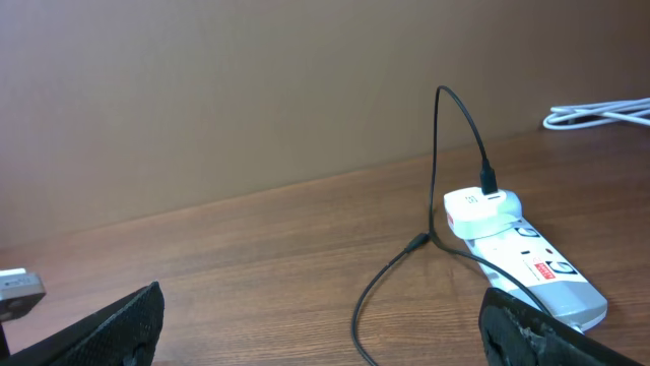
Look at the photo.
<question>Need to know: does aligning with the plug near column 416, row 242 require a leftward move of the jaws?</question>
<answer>No.</answer>
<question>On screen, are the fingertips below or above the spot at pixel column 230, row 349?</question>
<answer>In the frame, the fingertips are above the spot at pixel column 230, row 349.</answer>
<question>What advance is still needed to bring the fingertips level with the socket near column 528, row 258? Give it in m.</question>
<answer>0.171 meters.</answer>
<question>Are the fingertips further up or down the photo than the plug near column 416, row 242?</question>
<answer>In the photo, the fingertips appear further down.</answer>
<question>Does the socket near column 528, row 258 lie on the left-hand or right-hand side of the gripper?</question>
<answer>I'd say right.</answer>
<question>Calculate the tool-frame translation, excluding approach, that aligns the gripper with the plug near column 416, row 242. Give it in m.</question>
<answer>In the tool frame, pointing the fingers straight at the plug near column 416, row 242 calls for a shift of 0.111 meters to the right and 0.156 meters down.</answer>
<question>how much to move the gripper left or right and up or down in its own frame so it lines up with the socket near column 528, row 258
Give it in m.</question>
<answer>The gripper should go 0.187 meters to the right and 0.115 meters down.</answer>
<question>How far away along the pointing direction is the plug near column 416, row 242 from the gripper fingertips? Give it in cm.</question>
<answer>25.5 centimeters ahead.</answer>
